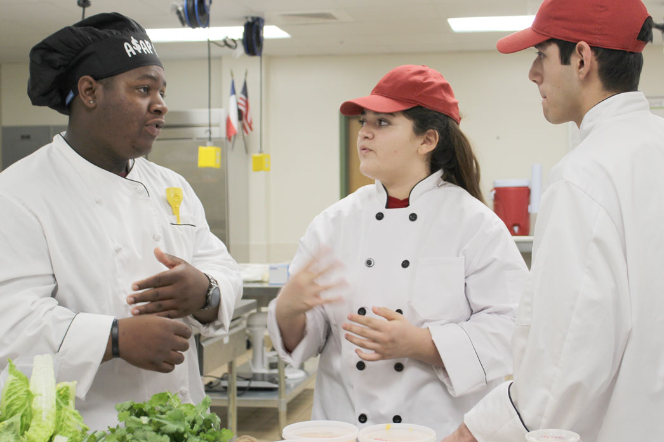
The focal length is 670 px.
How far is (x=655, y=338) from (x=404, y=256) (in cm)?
69

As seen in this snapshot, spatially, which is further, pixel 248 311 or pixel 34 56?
pixel 248 311

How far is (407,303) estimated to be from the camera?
1685 millimetres

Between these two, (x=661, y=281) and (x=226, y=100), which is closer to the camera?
(x=661, y=281)

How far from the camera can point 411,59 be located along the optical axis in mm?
7062

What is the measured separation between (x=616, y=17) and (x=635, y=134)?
24cm

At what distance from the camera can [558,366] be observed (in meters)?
1.15

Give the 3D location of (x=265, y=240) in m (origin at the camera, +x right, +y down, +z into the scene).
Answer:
(-0.73, 0.21, 7.26)

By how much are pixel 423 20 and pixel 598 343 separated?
4.95 m

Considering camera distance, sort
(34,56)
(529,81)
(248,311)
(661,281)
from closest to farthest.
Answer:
1. (661,281)
2. (34,56)
3. (248,311)
4. (529,81)

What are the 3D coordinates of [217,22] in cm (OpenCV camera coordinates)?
(-100, -174, 585)

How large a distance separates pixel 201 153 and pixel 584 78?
158 inches

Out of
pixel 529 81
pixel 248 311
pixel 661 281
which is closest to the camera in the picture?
pixel 661 281

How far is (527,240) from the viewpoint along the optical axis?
17.0 feet

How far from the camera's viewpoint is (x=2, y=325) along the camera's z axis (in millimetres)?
1379

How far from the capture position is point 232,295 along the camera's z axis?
1.75 m

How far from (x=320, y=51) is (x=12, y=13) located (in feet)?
9.58

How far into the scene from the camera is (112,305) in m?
1.55

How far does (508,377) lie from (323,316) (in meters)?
3.29

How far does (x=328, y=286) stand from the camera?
162 centimetres

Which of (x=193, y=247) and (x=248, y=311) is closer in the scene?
(x=193, y=247)

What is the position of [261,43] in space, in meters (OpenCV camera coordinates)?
(-0.60, -1.51, 5.69)

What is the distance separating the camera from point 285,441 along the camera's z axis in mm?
1162
